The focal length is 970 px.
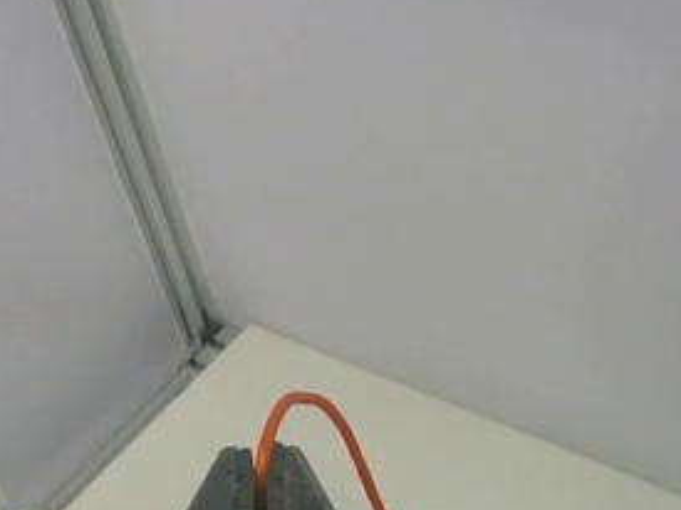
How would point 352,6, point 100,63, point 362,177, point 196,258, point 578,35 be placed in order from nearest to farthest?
1. point 578,35
2. point 352,6
3. point 362,177
4. point 100,63
5. point 196,258

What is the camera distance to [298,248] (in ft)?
2.574

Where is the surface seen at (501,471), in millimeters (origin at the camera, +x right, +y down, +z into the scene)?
(120, 163, 724)

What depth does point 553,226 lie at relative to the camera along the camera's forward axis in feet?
1.998

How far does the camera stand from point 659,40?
19.49 inches

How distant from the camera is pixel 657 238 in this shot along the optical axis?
0.567m

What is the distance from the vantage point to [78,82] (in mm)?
762

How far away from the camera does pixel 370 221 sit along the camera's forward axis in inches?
27.92

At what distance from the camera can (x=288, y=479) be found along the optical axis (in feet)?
0.411

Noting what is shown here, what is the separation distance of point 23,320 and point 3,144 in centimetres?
14.9

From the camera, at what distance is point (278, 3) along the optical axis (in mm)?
632

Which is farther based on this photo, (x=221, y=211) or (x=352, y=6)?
(x=221, y=211)

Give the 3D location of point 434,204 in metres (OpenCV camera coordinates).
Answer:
(0.062, -0.032, 0.658)

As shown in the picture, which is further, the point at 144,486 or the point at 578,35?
the point at 144,486

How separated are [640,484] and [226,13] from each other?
43.9cm

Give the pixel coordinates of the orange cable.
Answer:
[293, 399]

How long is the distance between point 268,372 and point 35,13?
0.349 metres

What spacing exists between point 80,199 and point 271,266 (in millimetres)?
168
